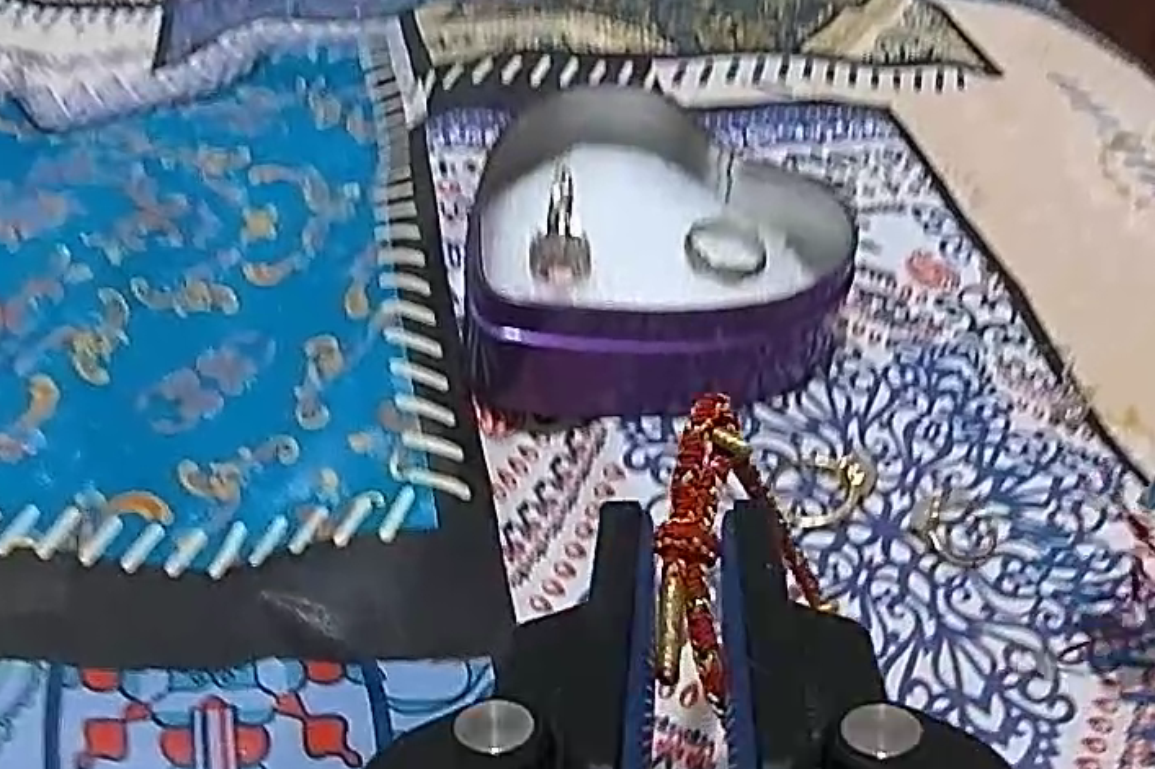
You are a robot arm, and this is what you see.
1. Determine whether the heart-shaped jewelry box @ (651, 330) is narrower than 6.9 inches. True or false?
true
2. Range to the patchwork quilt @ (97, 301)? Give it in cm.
Maybe 24 centimetres.
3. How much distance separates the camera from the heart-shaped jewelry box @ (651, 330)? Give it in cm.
Its depth is about 22 centimetres.
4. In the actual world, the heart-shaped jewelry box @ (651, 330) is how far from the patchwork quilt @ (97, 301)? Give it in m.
About 0.16 metres.
